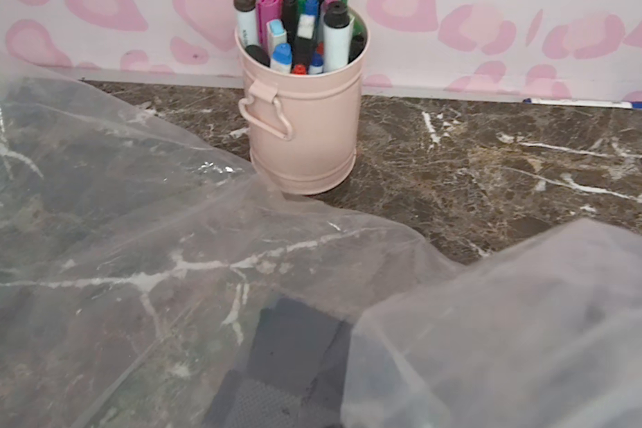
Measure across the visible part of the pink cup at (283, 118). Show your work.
Actual size ≈ 8.5 cm
Endpoints: (242, 115), (357, 124)
Size in pixels = sqrt((357 - 242)^2 + (124 - 115)^2) = 115 px
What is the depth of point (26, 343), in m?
0.298
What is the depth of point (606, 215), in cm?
39.2
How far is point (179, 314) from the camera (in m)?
0.316
